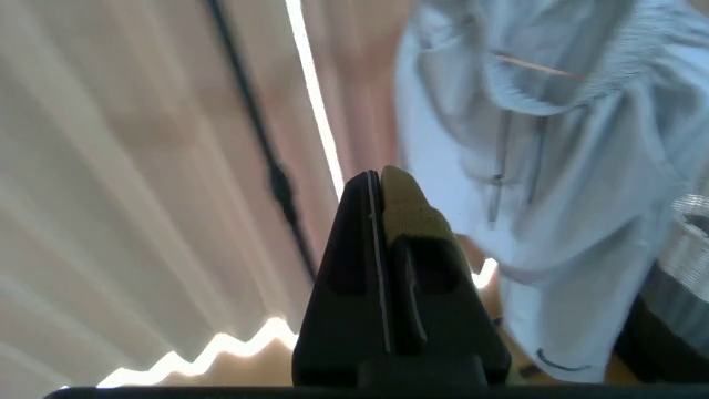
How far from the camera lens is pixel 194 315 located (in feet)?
3.494

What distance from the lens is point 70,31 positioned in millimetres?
525

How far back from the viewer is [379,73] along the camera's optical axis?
0.705 meters

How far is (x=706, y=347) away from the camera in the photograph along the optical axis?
2.535 feet

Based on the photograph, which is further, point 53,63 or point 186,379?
point 186,379

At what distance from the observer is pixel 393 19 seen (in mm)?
636

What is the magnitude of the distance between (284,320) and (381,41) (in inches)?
35.40

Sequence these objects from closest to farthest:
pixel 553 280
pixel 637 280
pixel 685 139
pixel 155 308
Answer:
pixel 685 139 → pixel 637 280 → pixel 553 280 → pixel 155 308

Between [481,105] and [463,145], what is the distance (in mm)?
91

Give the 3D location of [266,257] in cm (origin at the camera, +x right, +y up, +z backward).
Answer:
(-21.8, -14.6, -92.2)

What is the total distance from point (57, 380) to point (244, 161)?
39.72 inches

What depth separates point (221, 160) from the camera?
72.1cm

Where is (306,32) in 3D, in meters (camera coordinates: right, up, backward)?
(-0.077, 0.287, -0.612)

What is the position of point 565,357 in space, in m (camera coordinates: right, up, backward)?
(0.417, -0.306, -0.694)

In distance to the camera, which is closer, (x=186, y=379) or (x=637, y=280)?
(x=637, y=280)

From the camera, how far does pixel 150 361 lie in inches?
45.15

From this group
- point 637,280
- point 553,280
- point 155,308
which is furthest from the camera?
point 155,308

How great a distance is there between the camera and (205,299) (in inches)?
39.92

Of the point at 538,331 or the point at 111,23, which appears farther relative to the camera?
the point at 538,331

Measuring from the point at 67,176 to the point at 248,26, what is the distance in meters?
0.453

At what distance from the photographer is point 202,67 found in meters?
0.595

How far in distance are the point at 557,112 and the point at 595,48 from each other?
7.8 cm

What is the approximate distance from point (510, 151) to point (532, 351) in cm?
46.9
